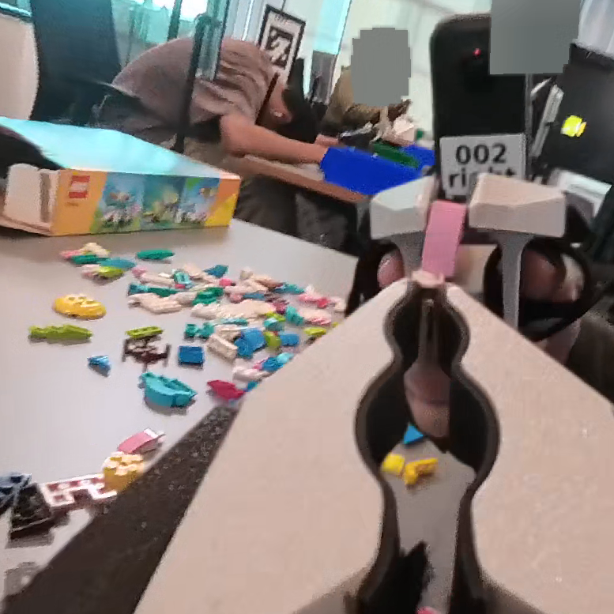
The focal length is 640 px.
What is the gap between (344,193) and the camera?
74.69 inches

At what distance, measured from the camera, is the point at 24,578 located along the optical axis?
223mm

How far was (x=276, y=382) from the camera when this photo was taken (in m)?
0.102

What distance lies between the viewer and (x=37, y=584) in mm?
74

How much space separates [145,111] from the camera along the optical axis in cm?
227.2

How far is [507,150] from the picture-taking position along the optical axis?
28.7 cm

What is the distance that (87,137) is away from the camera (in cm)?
78.1

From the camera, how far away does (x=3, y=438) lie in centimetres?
31.0

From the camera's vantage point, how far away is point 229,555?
0.242ft
